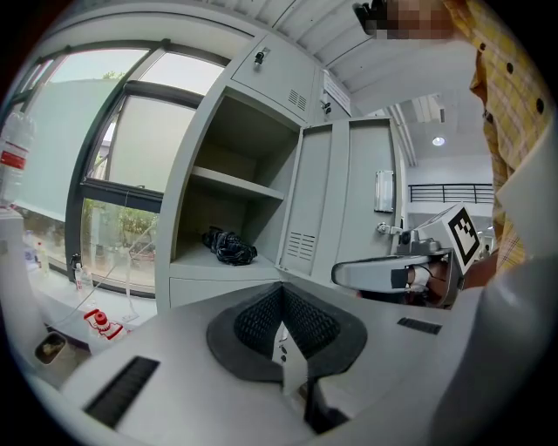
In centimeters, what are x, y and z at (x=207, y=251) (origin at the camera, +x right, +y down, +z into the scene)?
(-21.4, 8.9, 35.6)

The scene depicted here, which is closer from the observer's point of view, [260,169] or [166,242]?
[166,242]

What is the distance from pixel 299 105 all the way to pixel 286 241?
436 mm

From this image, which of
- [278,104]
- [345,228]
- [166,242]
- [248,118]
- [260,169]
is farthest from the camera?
[260,169]

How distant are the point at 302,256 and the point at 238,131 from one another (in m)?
0.49

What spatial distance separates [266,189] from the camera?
1.193 feet

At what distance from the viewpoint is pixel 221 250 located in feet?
0.93

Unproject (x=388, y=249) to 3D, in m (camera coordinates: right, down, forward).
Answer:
(0.209, 0.054, 0.207)

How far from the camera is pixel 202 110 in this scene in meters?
0.21

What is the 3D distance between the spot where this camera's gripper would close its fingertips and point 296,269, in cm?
22.0

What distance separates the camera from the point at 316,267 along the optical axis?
0.907 feet

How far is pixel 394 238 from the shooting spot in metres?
0.20

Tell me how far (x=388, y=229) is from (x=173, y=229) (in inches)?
15.97

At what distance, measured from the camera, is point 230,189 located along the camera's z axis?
0.39m

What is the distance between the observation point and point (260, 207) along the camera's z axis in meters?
0.53

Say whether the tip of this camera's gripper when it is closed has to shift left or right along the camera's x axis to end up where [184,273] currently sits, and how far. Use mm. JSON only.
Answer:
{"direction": "left", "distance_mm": 198}

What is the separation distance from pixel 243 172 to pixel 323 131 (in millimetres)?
474

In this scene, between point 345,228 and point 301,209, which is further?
point 301,209

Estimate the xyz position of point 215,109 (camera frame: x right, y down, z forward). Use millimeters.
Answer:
(-151, -266, 237)

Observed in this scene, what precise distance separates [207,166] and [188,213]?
24.6 centimetres

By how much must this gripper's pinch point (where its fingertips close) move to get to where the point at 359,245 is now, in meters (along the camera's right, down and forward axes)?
(0.157, -0.004, 0.135)

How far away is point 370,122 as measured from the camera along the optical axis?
0.25 m

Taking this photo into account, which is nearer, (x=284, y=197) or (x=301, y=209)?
(x=301, y=209)

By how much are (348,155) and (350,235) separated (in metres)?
0.18

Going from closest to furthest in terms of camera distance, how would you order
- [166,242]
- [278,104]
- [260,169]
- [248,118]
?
[166,242] → [278,104] → [248,118] → [260,169]

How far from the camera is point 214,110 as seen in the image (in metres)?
0.23

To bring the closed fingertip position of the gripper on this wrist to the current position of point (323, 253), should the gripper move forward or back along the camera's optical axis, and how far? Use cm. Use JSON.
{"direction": "forward", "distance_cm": 16.4}
